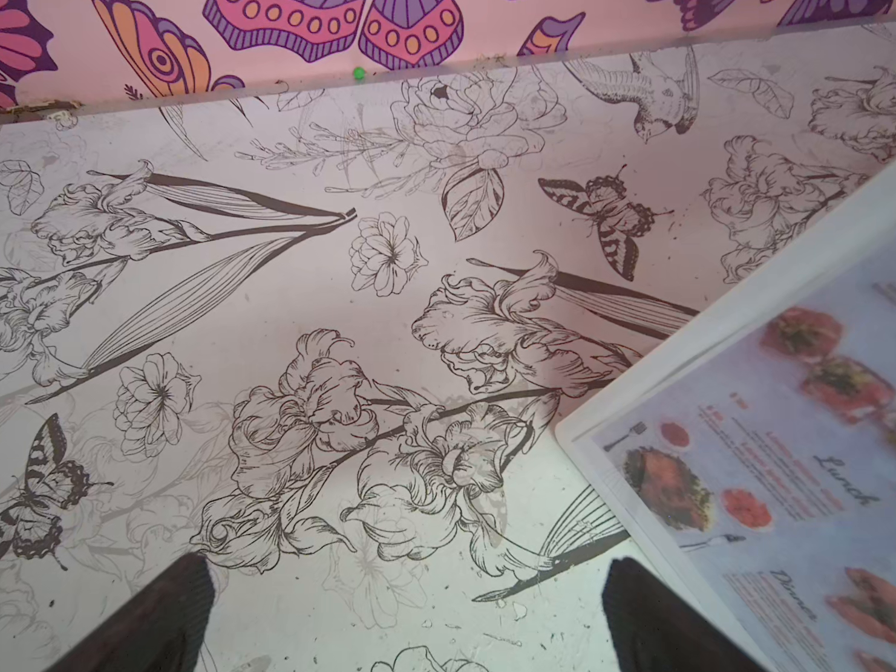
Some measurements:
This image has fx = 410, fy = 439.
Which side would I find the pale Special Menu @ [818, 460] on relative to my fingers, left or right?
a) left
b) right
b
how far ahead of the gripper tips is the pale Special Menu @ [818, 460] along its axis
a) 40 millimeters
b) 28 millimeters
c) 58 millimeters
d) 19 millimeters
a
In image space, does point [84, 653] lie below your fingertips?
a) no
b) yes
b
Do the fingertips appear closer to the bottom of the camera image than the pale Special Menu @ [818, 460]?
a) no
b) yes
b
